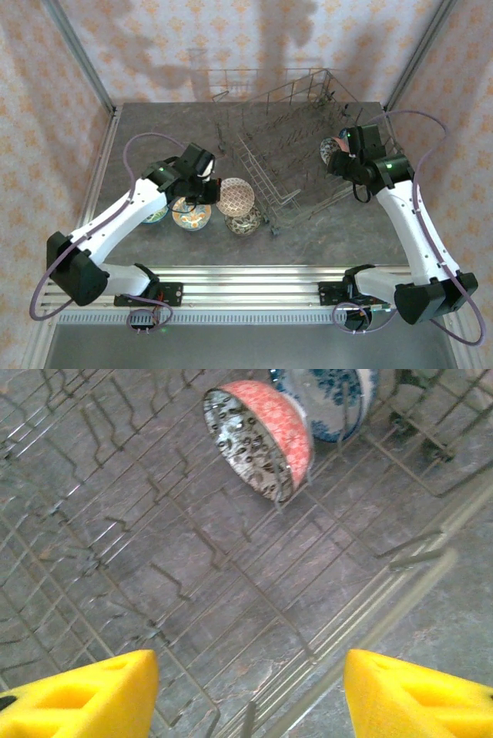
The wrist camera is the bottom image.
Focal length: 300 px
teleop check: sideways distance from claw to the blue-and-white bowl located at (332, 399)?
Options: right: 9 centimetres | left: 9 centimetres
right: 9 centimetres
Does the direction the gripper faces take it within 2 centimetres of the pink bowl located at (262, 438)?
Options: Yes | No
No
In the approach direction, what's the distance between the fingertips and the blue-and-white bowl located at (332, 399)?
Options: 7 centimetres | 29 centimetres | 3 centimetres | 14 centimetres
29 centimetres
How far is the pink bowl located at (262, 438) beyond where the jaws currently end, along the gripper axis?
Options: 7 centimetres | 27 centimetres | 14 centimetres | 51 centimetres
27 centimetres
